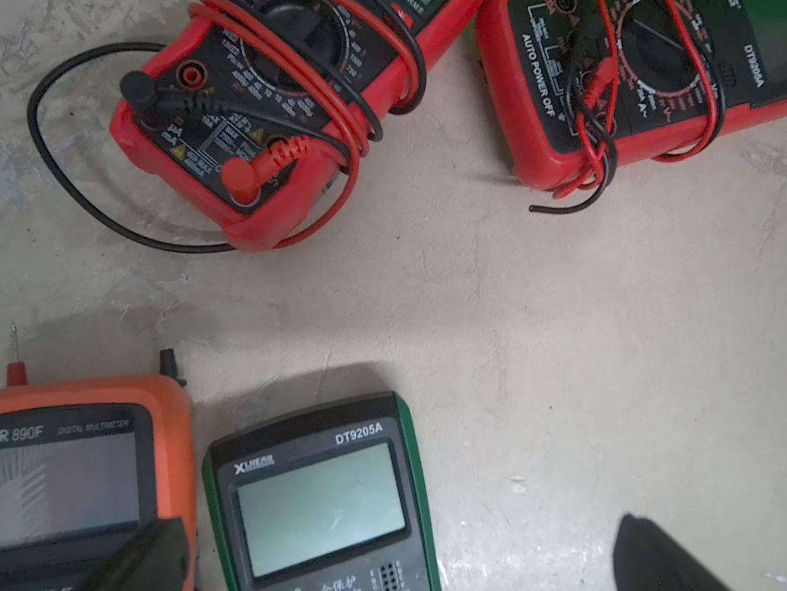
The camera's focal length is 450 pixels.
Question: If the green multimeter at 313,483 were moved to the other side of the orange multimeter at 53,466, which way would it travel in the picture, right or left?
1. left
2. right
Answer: 1. left

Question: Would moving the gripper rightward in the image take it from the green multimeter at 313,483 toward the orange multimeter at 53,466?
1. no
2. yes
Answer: 1. no

